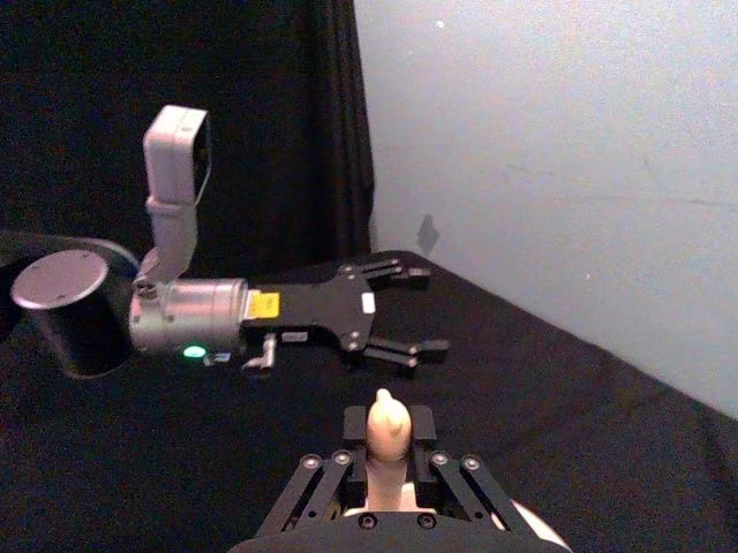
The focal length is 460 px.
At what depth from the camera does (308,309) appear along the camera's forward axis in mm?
333

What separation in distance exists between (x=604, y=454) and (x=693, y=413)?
10.5 cm

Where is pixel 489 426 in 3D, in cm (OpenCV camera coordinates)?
(10.9, 13.3, 40.0)

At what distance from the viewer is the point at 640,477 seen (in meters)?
0.335

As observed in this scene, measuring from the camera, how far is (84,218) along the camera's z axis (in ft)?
2.690

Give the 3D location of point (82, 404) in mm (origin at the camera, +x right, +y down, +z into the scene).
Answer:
(-282, 128, 447)

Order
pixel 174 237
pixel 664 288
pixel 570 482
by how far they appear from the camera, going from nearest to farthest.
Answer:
1. pixel 174 237
2. pixel 570 482
3. pixel 664 288

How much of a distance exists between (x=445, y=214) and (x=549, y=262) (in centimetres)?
21.9

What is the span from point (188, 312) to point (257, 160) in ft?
2.139

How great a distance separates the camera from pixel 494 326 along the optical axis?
1.854 feet

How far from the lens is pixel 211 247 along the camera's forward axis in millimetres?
925

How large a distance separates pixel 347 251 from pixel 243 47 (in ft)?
1.448

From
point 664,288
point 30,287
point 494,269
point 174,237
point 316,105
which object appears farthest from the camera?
point 316,105

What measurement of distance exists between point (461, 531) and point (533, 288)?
532mm

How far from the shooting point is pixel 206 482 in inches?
13.78

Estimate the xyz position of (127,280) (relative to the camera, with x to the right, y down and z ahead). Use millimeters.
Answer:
(-178, 3, 336)

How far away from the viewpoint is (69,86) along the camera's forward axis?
0.749m

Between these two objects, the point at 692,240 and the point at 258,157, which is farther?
the point at 258,157

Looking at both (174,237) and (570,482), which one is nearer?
(174,237)

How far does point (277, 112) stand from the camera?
0.892 m

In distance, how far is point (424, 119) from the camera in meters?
0.725

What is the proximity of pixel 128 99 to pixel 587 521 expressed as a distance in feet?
2.905

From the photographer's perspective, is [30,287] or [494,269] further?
[494,269]
